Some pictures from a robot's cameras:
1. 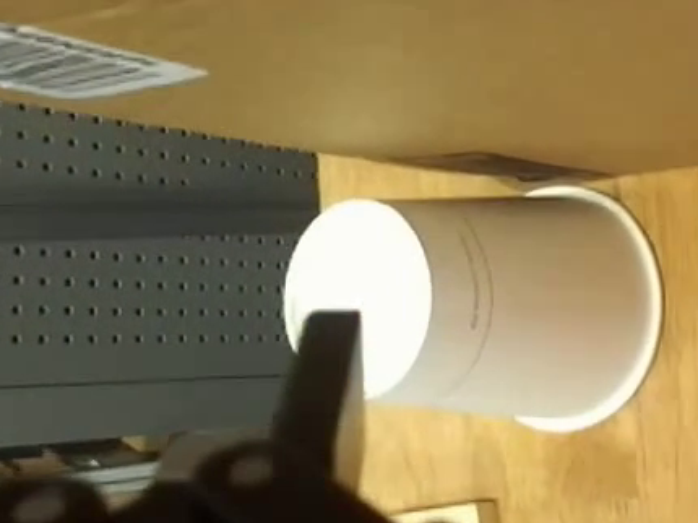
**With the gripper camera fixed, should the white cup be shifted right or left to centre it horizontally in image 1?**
left

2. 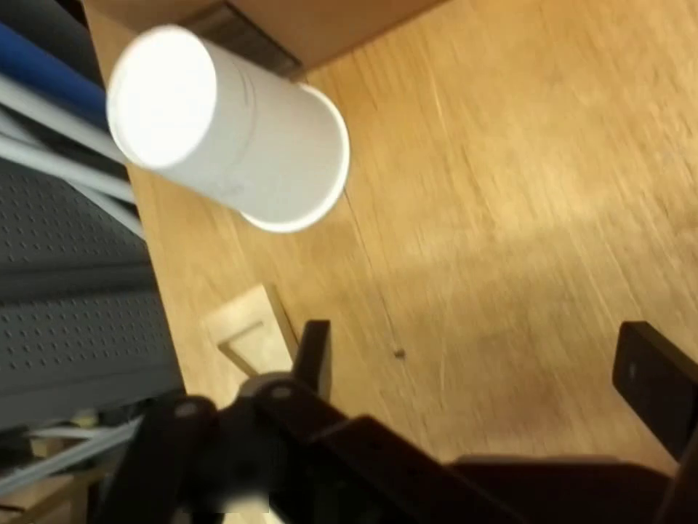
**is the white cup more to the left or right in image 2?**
left

